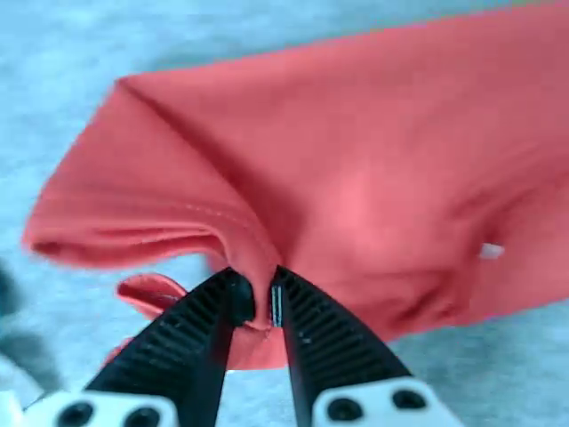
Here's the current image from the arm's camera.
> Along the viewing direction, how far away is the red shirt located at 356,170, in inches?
Close to 6.8 in.
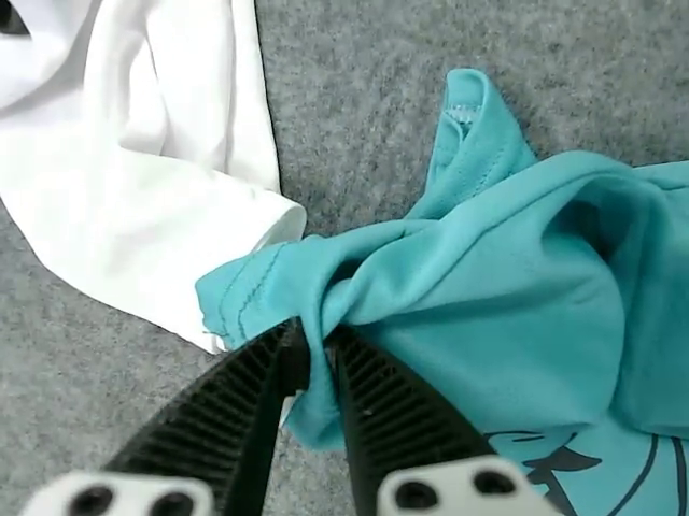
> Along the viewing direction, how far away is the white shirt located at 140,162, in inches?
Close to 6.6 in.
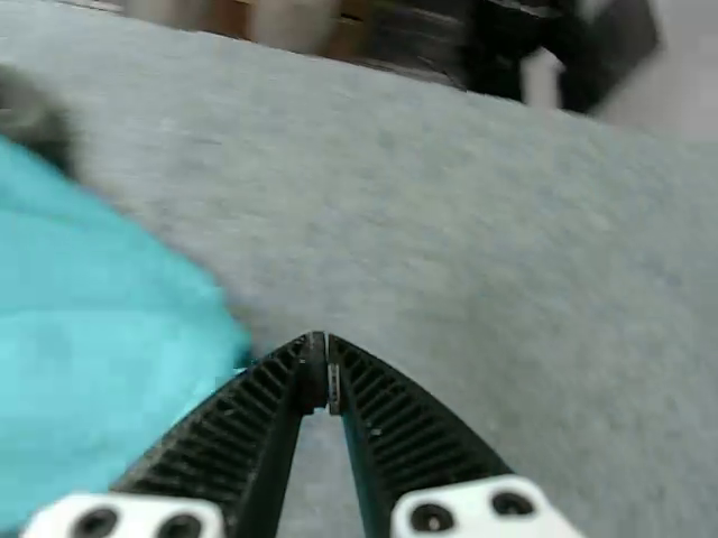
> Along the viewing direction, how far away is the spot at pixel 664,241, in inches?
Close to 15.9 in.
